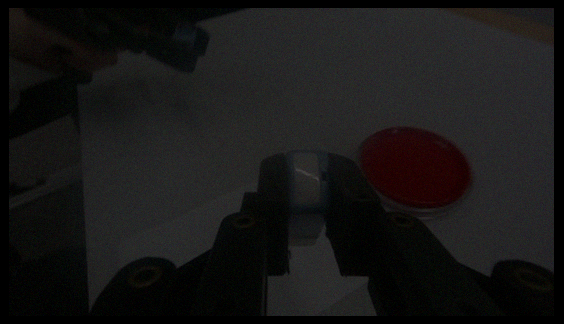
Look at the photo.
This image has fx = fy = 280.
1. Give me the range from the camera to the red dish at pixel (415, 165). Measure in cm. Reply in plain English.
Approximately 20.0 centimetres.
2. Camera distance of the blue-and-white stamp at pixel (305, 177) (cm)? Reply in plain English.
It's roughly 9.3 centimetres from the lens.
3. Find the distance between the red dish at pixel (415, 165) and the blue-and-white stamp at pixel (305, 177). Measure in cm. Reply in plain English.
~13.9 centimetres
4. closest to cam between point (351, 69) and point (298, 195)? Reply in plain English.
Point (298, 195), by the look of it.
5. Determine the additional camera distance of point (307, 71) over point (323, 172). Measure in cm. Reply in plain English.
Depth difference is 22.5 centimetres.
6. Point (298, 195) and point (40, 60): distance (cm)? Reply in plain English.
Around 27.5 centimetres.
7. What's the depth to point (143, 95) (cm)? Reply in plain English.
Maybe 31.3 centimetres.
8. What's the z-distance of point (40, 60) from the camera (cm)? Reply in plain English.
Estimated at 23.7 centimetres.
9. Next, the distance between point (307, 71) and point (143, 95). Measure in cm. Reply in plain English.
Close to 18.8 centimetres.
